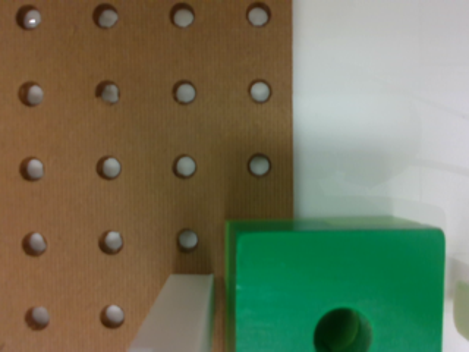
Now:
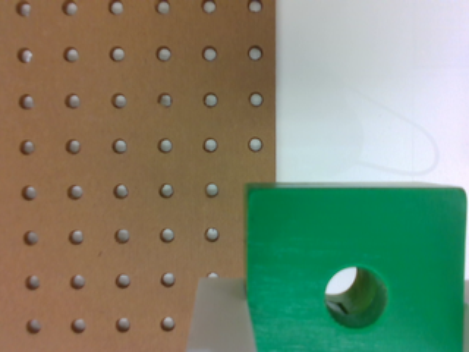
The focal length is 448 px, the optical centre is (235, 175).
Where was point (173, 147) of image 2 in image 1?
[123, 170]
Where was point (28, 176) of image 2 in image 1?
out of view
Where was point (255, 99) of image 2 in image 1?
[259, 89]
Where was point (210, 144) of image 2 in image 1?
[184, 165]
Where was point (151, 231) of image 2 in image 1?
[87, 309]
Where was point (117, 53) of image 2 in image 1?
[28, 14]
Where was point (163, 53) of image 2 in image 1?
[105, 14]
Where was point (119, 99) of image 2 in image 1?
[32, 90]
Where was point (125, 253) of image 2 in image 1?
[43, 346]
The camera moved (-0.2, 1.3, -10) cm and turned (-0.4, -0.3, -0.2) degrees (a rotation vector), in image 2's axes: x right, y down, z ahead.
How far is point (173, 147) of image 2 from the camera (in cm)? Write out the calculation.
In image 1: (123, 170)
Lens distortion: small
Corrected for the turn = (123, 170) rotated by (0.4, 0.3, 0.2) degrees = (126, 166)
Disparity in x = 126 − 173 = -47 px
Pixels from centre = 126 − 235 = -109 px
Depth = (focal length × move right − pixels from centre × move ahead) ÷ disparity = (448 × (-0.2) − (-109) × (-10)) ÷ (-47) = (-89.6 − 1090) ÷ (-47) = -1179.6 ÷ (-47) = 25.1 cm
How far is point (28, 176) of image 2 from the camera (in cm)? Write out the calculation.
In image 1: out of view, so can't triangulate
Depth by eye ≈ 25.3 cm
